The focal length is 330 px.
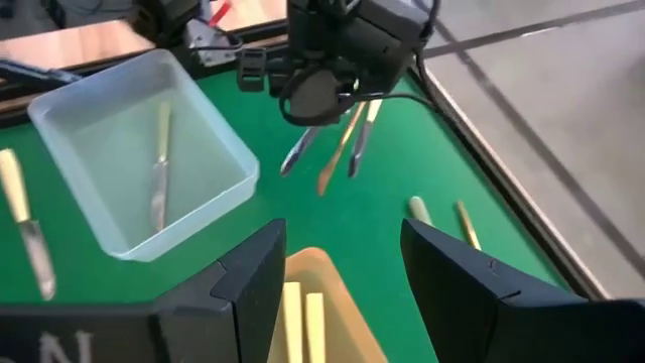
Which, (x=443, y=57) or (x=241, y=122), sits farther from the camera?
(x=443, y=57)

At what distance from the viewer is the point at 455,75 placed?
181.7 cm

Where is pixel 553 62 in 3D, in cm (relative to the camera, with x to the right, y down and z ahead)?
(138.4, -71.5, 195.0)

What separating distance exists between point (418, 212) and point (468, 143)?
15.6 centimetres

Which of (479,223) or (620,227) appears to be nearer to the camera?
(479,223)

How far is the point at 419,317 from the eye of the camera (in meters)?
0.39

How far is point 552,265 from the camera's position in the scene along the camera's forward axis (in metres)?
0.44

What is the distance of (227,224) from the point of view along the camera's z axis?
42.1cm

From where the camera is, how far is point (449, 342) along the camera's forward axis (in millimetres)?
79

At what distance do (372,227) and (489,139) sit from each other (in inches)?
56.22

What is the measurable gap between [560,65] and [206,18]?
2.21m

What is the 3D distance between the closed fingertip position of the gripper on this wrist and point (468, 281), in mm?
43

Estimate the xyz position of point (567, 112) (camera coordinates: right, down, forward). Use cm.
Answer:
(133.3, -37.3, 177.0)

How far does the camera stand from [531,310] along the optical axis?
0.06 meters

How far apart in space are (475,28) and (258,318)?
7.841 ft

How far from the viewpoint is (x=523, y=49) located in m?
1.98

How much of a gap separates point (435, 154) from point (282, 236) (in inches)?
17.99

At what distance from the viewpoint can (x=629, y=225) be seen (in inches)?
57.79

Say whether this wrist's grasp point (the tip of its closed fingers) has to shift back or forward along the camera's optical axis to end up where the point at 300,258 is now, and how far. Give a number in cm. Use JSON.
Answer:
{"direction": "forward", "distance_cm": 25.0}

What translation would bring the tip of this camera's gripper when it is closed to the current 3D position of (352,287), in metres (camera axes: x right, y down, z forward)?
(0.025, 0.113, 0.293)

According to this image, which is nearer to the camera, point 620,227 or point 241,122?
point 241,122

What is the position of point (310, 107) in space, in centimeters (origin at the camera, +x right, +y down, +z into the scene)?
(-1.3, -7.7, 34.5)

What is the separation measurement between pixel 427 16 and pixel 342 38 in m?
0.07

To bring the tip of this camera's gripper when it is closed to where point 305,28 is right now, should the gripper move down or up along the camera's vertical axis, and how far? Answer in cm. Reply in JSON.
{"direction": "up", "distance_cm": 16.0}

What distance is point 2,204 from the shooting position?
402 mm

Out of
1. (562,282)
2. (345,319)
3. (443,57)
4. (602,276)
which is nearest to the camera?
(345,319)

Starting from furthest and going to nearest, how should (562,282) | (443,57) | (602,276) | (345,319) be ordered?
(443,57) > (602,276) > (562,282) > (345,319)
